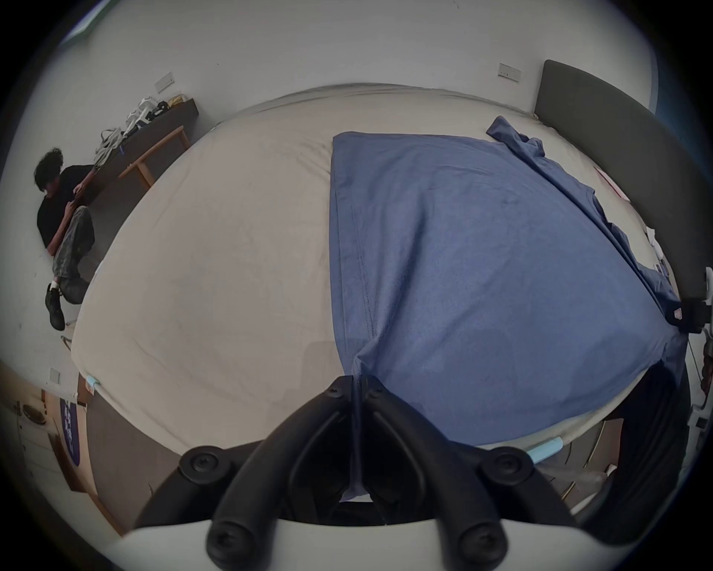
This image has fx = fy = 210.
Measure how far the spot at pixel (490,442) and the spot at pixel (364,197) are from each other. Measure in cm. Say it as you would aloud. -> Twenty-nine centimetres.
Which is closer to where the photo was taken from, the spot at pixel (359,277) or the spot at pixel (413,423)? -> The spot at pixel (413,423).
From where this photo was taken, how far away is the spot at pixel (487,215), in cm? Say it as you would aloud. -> Twenty-three centimetres.
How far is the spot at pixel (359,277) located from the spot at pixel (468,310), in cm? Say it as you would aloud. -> Ten centimetres.
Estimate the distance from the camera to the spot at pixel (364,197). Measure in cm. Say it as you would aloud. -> Twenty-six centimetres.
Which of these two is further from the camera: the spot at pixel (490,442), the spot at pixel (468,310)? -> The spot at pixel (468,310).
